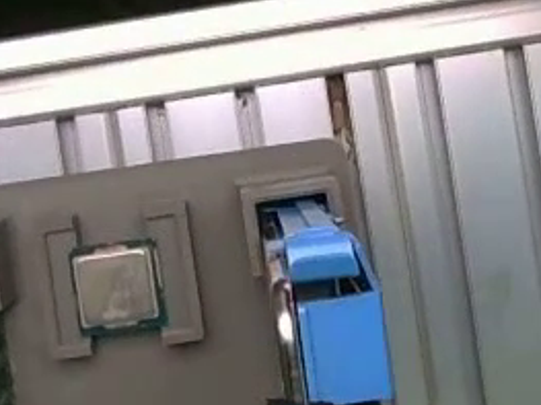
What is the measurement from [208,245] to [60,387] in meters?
0.09

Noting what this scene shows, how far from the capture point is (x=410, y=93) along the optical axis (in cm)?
35.7

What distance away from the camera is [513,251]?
14.35 inches

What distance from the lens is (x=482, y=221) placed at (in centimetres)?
36.3

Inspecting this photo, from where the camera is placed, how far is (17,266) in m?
0.35

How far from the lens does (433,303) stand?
36.6 cm

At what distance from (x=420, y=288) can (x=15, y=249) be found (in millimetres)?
176

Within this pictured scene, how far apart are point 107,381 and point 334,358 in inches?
7.09

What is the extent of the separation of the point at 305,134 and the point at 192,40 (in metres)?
0.07

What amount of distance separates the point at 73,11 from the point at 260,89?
89.2 centimetres

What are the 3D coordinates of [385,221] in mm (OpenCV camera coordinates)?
(50, 8, 362)

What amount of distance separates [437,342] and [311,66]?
5.25 inches

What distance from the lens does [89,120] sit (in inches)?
13.93

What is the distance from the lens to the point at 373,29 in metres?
0.35

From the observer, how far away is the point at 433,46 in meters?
0.35

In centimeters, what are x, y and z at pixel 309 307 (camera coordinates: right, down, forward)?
(0.9, 2.5, 20.3)

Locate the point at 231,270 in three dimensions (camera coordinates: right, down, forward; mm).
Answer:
(-17, 28, 352)

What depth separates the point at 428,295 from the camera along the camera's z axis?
0.37 m
